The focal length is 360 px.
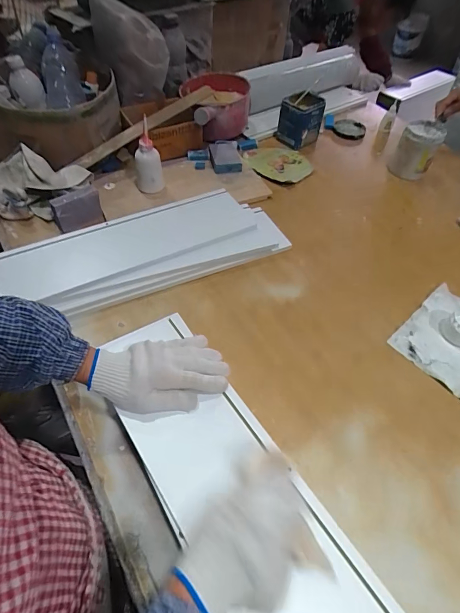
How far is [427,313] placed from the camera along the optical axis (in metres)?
0.686

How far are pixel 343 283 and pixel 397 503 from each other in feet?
1.325

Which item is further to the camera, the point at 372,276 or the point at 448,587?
the point at 372,276

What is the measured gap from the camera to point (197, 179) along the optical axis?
3.163 feet

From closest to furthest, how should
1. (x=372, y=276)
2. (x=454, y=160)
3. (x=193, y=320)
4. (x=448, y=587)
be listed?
(x=448, y=587), (x=193, y=320), (x=372, y=276), (x=454, y=160)

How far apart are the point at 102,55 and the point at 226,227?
658 mm

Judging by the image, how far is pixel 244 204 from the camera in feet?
2.698

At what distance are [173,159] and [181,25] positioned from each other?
1.305 ft

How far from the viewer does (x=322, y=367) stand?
0.601 meters

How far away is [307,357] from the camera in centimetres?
60.7

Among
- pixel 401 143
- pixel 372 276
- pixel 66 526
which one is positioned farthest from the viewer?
pixel 401 143

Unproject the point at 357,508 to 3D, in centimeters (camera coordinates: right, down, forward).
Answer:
(16.9, 26.9, 47.6)

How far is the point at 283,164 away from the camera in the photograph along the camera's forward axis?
996 millimetres

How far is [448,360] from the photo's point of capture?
2.037 ft

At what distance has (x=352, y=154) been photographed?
3.462 feet

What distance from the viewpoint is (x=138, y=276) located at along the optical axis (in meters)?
0.677

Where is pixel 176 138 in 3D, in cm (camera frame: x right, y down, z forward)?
(-14.5, -45.8, 97.5)

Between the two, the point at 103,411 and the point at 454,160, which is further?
the point at 454,160

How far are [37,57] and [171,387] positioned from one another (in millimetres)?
986

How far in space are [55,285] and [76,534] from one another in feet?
1.382

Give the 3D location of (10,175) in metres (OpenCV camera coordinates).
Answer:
(-0.518, -0.310, 0.844)

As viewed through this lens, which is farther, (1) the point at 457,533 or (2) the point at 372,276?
(2) the point at 372,276

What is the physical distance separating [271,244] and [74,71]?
678 mm
